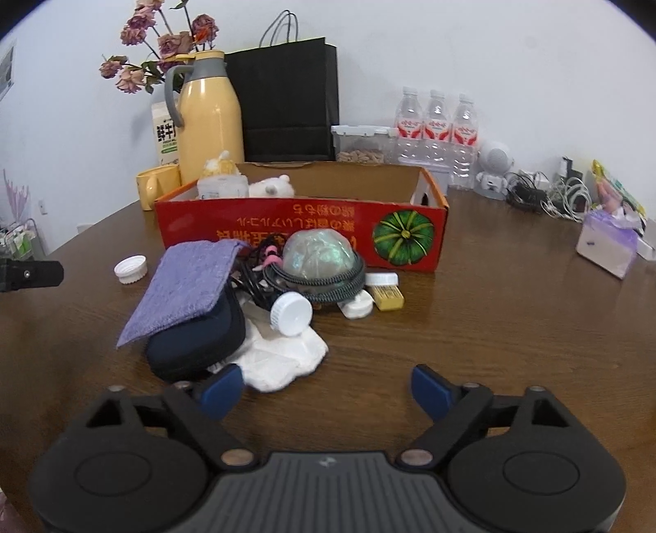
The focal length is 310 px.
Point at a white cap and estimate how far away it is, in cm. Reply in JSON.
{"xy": [290, 311], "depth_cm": 20.6}
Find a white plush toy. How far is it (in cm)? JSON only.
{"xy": [272, 187], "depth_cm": 37.7}
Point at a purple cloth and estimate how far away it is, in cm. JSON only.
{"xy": [190, 278], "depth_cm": 21.7}
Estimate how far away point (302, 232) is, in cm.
25.8
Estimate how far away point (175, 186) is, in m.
0.545
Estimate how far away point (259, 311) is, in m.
0.232
